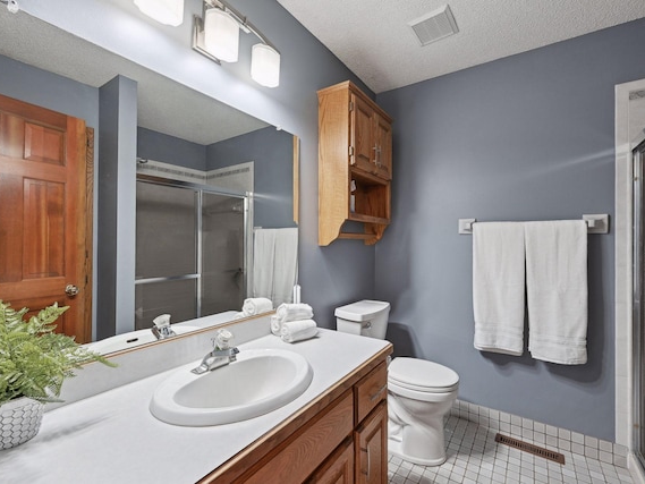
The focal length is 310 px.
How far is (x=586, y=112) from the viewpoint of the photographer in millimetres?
1765

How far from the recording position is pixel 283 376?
1.10 m

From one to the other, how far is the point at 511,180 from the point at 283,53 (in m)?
1.59

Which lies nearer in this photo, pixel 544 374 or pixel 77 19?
pixel 77 19

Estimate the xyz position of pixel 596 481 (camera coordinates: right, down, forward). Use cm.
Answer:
(142, 124, 155)

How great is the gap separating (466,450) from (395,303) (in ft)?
3.32

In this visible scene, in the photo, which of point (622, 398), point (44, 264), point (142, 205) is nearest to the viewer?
point (44, 264)

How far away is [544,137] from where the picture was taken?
6.16 feet

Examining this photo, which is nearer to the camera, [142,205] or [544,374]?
[142,205]

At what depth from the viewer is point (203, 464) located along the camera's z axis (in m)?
0.60

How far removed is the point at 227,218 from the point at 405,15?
57.4 inches

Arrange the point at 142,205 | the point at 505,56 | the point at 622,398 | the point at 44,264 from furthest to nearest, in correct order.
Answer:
the point at 505,56
the point at 622,398
the point at 142,205
the point at 44,264

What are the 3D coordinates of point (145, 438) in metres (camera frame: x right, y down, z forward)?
(-0.39, 0.43, 0.68)

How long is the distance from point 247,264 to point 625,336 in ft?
6.77

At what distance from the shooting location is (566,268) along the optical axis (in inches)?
68.3

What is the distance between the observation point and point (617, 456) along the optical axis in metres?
1.65

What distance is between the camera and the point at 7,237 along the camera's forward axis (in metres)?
0.76

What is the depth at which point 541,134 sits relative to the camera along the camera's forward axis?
1.89 meters

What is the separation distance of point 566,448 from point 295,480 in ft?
6.23

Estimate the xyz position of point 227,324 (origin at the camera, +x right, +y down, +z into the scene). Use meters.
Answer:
(-0.39, 0.34, 1.29)

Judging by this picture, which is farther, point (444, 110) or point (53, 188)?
point (444, 110)

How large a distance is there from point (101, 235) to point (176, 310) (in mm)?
362

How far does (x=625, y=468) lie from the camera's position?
1.63 m
